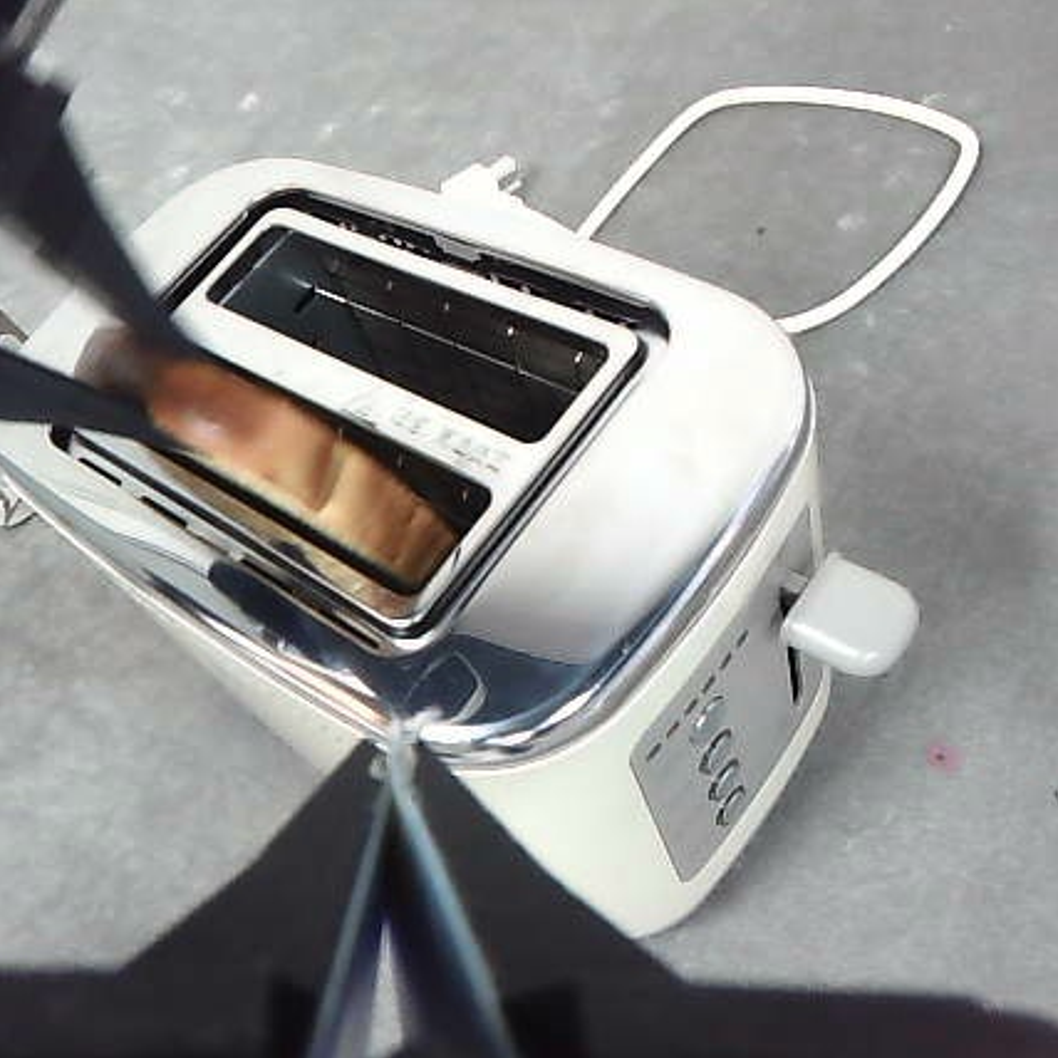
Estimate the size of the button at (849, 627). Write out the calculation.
Physical size ≈ 2.7 cm
Edge pixels: (829, 665), (878, 573)
Size in pixels = sqrt((878 - 829)^2 + (665 - 573)^2) = 104 px
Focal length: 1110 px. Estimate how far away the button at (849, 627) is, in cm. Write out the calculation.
Distance = focal length * physical size / size in pixels = 1110 * 2.7 / 104 = 28.8 cm
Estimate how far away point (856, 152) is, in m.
0.559
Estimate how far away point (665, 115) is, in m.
0.621
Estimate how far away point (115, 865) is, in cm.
47.9
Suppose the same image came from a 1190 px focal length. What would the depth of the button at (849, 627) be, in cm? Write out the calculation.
Distance = focal length * physical size / size in pixels = 1190 * 2.7 / 104 = 30.9 cm
